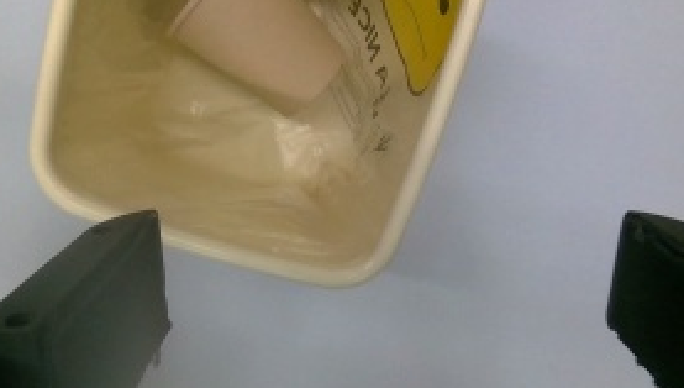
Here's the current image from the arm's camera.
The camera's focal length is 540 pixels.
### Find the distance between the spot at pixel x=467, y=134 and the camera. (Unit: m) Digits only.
0.364

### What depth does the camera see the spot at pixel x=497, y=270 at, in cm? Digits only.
38.5

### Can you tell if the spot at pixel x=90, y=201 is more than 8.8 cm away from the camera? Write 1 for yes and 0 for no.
1

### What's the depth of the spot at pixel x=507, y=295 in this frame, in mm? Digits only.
389

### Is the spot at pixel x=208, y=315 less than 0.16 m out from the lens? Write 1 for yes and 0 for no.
0

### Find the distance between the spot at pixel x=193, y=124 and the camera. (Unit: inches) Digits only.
13.2

